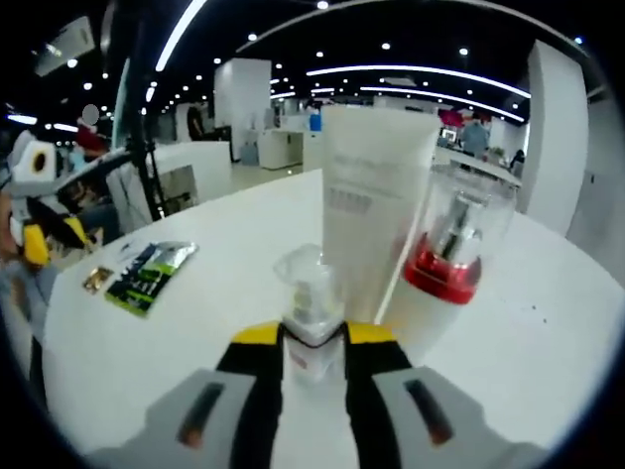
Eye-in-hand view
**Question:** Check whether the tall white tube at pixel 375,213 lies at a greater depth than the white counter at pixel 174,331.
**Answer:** No

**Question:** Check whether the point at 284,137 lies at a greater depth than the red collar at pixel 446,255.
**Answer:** Yes

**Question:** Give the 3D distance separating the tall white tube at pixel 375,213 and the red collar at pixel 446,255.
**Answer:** I get 4 centimeters.

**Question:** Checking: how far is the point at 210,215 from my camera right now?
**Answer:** About 40 centimeters from the camera.

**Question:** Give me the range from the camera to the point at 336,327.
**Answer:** Roughly 10 centimeters.

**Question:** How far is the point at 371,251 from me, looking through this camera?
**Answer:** 10 centimeters from the camera.

